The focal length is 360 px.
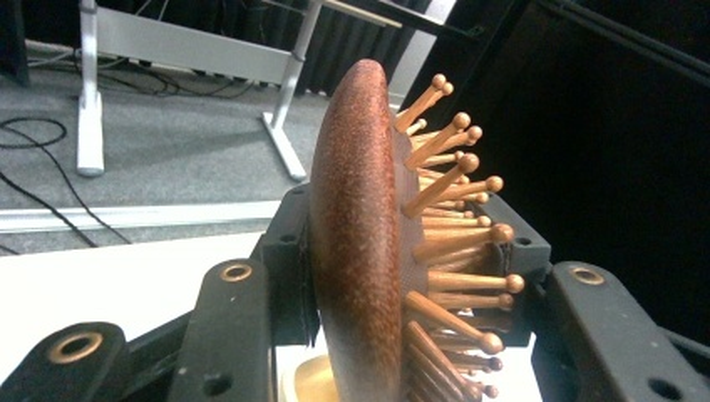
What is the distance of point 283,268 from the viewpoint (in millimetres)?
80

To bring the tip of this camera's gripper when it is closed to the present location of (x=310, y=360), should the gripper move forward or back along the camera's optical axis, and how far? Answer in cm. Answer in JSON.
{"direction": "forward", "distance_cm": 8.0}

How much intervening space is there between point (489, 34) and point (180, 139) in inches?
48.56

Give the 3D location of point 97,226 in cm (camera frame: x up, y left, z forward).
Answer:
(-7.5, 75.5, 105.9)

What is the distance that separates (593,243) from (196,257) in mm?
1042

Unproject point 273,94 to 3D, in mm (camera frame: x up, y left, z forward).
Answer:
(613, 466, 2084)

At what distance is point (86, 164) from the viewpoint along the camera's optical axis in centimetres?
115.4

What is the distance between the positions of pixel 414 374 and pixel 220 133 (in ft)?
5.546

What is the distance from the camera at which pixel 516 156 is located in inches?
47.73

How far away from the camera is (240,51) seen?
148.1 centimetres

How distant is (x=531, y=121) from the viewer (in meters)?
1.176

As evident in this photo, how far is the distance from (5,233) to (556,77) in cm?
161.6

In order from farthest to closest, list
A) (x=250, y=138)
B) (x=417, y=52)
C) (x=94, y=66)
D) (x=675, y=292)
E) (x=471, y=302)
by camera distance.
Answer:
1. (x=417, y=52)
2. (x=250, y=138)
3. (x=94, y=66)
4. (x=675, y=292)
5. (x=471, y=302)

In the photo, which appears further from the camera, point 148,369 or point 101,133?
point 101,133

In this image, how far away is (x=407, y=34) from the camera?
224.4 cm

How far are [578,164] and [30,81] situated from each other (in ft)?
6.530

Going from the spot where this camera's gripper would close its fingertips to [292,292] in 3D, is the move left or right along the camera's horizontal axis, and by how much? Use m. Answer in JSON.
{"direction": "left", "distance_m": 0.024}

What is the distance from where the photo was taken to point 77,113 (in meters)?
1.381

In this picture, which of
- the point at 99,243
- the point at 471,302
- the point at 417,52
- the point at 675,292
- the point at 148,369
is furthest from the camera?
the point at 417,52

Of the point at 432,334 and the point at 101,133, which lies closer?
the point at 432,334

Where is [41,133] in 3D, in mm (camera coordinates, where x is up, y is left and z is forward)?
(237, 1088, 1250)

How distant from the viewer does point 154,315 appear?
0.305 m

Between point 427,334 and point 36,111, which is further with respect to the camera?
point 36,111

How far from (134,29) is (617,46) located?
60.39 inches

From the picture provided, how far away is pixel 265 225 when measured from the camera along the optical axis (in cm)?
129.8

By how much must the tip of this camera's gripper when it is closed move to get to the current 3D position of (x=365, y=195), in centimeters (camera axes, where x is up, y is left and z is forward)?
(0.9, 0.7, -4.2)

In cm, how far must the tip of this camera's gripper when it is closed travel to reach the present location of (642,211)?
108.7
